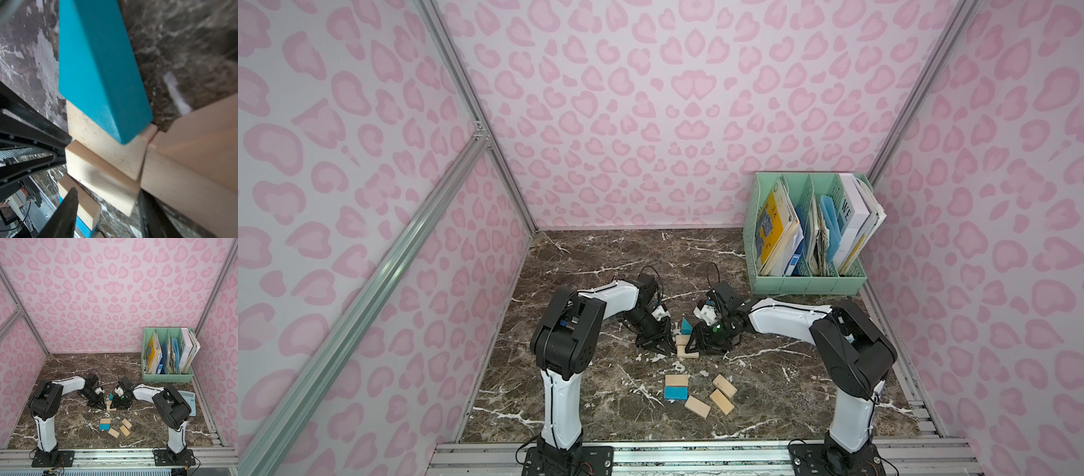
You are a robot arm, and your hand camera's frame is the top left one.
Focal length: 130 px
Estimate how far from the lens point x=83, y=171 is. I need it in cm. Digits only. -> 9.6
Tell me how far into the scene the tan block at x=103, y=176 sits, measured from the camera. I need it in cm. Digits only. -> 8.8
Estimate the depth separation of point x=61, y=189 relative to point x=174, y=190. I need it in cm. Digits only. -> 8.9
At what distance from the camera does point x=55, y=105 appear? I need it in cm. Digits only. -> 12.7
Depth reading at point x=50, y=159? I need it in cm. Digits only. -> 10.7
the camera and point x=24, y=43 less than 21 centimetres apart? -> Yes.
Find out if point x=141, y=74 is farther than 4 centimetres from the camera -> Yes.
